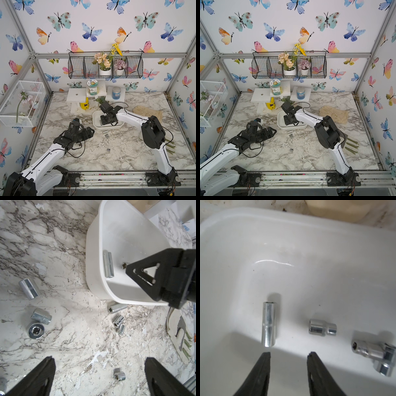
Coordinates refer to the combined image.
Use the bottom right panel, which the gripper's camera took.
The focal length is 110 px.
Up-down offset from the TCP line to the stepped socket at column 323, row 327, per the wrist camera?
0.3 inches up in the wrist view.
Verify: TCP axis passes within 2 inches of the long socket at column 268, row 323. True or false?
True.
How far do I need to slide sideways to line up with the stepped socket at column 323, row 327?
For the stepped socket at column 323, row 327: 1.6 inches to the right.
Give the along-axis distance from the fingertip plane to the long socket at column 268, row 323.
Approx. 1.8 inches.
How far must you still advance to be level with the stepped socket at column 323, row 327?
About 1.2 inches.
